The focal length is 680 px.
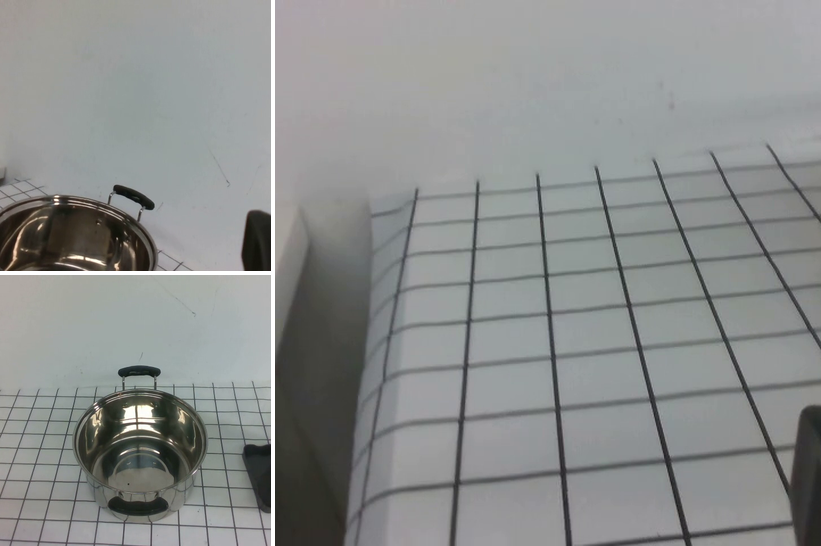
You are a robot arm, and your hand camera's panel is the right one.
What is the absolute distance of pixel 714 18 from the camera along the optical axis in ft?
1.690

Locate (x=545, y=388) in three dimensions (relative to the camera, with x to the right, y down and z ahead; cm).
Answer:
(-0.2, 6.2, 36.6)

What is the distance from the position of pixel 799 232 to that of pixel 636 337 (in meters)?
0.158

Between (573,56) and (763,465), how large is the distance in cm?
33.7

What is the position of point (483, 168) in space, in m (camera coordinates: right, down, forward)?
(-0.053, -0.086, 0.563)

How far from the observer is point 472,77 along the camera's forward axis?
51.9 cm

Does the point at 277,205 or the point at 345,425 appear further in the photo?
the point at 345,425

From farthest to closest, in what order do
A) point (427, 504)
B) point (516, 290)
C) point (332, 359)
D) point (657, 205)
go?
point (332, 359) → point (657, 205) → point (516, 290) → point (427, 504)

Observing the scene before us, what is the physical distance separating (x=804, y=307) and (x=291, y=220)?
1.273 feet

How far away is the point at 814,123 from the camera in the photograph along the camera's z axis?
0.574m

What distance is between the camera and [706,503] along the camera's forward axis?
11.76 inches

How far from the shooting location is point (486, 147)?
0.552 meters

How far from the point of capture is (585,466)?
32.1cm

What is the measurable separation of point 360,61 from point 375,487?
312 mm

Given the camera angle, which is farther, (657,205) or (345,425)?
(345,425)

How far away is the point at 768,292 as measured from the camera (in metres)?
0.416

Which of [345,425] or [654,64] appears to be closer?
[654,64]

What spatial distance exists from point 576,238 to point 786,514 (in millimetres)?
249

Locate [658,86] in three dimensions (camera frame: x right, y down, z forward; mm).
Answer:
(88, -148, 540)

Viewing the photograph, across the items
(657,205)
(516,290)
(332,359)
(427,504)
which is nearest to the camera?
(427,504)

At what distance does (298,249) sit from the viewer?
0.544 m

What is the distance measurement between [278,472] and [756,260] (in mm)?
477

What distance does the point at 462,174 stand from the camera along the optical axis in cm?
56.4
